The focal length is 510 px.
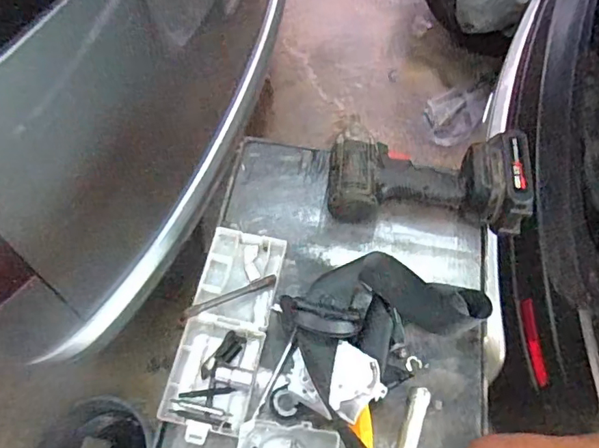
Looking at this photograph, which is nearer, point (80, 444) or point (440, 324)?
point (440, 324)

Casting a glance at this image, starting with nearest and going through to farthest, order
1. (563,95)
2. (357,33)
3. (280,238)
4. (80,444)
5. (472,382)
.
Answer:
(472,382) → (280,238) → (563,95) → (80,444) → (357,33)

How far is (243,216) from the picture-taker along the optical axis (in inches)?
25.19

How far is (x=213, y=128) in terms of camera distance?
1.341m

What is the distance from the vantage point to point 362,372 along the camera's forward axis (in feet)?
1.675

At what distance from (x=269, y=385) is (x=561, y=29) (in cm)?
113.6

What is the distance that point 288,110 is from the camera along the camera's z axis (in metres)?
1.964

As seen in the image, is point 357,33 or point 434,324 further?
point 357,33

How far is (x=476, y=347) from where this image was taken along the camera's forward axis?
0.554m

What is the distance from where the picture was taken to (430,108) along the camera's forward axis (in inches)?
74.60

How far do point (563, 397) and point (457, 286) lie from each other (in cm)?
62.9

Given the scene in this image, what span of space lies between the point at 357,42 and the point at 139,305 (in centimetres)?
150.9

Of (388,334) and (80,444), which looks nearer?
(388,334)

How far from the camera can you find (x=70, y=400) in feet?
4.158

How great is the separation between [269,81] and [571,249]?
1360 mm

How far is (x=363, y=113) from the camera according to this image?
190.7 centimetres

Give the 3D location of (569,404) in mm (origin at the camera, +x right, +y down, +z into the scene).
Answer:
(531, 355, 1001)

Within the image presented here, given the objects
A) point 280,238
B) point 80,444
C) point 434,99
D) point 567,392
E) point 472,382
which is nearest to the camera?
point 472,382

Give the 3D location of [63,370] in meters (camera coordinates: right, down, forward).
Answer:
(-0.587, 0.366, 1.271)

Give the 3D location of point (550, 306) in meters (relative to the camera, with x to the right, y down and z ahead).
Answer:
(0.505, 0.167, 1.026)

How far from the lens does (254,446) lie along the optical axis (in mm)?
507

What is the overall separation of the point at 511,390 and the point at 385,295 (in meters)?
0.707

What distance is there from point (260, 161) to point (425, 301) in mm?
280
